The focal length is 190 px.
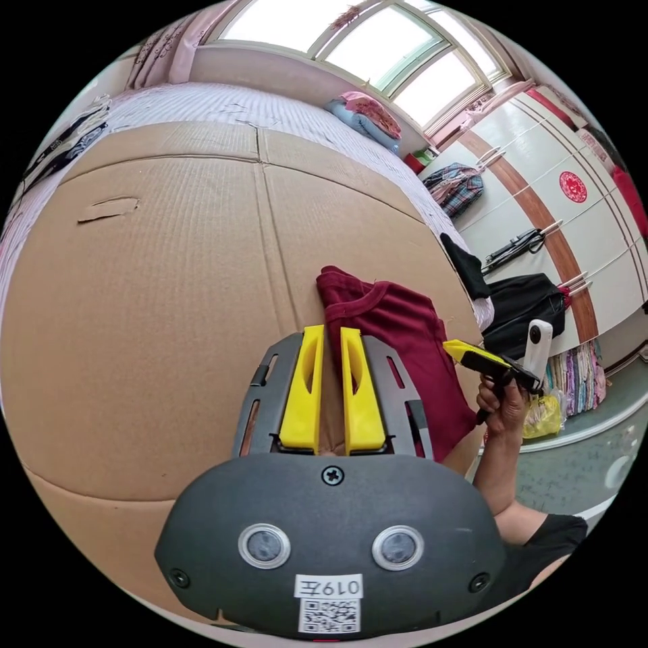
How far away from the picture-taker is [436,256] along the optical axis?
70.4 cm

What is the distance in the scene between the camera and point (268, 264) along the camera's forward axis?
277 mm

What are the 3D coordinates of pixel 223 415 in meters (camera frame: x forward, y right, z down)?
(0.181, -0.117, 0.096)

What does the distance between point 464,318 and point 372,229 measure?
0.50m

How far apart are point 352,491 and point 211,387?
198 millimetres

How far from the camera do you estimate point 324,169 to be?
0.51 m

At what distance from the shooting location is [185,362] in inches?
7.01

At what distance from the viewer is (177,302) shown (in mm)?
192

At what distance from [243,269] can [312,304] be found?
0.12 metres

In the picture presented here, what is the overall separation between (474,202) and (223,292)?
3057mm

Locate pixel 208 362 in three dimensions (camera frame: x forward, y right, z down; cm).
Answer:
(19.3, -13.6, 3.9)

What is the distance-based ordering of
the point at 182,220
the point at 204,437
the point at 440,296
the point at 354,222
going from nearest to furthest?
1. the point at 204,437
2. the point at 182,220
3. the point at 354,222
4. the point at 440,296

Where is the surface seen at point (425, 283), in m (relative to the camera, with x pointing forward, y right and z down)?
(0.535, 0.303, -0.139)

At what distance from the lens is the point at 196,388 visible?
0.578 feet

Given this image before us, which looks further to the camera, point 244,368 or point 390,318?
point 390,318

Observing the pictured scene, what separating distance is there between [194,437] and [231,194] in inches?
15.98

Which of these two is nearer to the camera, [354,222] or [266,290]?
[266,290]

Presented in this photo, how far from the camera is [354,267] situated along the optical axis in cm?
37.5

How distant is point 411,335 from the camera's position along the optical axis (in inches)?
13.70

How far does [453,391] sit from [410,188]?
1460 millimetres

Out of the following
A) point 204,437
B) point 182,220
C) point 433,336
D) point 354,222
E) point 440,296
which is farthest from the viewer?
point 440,296

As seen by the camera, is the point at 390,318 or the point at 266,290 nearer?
the point at 266,290

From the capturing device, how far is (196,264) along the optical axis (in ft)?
0.72
